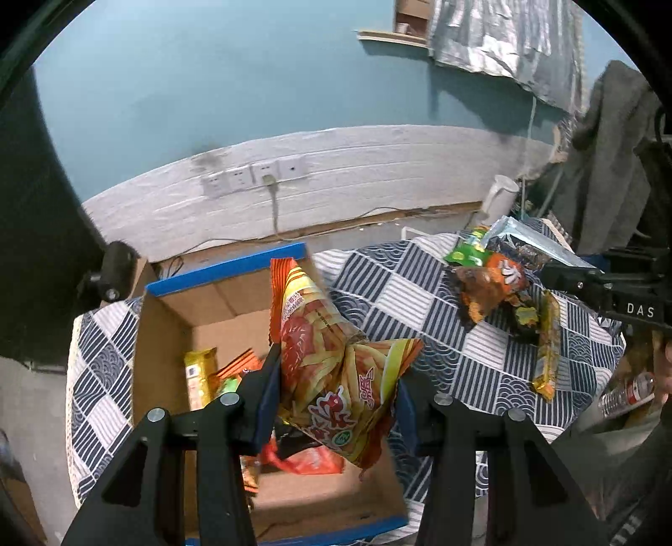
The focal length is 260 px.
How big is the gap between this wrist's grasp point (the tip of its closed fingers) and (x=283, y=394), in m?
0.040

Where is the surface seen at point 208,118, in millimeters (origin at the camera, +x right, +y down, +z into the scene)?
(-352, -463, 552)

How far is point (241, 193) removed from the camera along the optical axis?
0.782 metres

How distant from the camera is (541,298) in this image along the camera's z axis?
38.7cm

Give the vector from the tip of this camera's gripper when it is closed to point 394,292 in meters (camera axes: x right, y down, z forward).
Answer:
(0.090, -0.021, 0.248)

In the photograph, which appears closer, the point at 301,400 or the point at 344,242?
the point at 301,400

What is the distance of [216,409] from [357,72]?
80.1cm

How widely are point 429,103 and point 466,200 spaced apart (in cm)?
54.1

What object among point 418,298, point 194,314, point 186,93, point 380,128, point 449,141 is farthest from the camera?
point 449,141

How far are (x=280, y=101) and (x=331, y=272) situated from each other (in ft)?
1.772

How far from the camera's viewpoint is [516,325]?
1.094 feet

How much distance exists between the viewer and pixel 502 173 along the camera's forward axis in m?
0.945

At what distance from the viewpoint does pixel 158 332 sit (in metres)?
0.274

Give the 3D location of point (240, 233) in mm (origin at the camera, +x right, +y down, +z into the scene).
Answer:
(-349, -186, 909)

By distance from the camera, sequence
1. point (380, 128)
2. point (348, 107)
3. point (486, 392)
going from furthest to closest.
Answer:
1. point (380, 128)
2. point (348, 107)
3. point (486, 392)

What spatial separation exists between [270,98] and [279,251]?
21.76 inches

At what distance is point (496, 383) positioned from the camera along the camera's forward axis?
0.975 feet

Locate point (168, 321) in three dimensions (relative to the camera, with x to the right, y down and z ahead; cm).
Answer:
(-23.2, 5.2, 30.4)

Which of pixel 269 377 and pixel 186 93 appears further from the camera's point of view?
pixel 186 93

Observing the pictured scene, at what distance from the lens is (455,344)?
1.107 feet

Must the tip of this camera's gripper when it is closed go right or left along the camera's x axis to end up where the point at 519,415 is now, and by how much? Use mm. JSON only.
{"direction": "right", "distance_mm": 60}

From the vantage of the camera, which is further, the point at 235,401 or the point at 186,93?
the point at 186,93

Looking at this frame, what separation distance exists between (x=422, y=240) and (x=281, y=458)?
1.275 ft

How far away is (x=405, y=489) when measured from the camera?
215 mm

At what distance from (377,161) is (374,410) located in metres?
0.868

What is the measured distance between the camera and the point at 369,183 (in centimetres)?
88.0

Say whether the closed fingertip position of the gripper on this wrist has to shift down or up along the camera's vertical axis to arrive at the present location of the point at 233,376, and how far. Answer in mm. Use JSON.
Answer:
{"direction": "down", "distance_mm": 71}
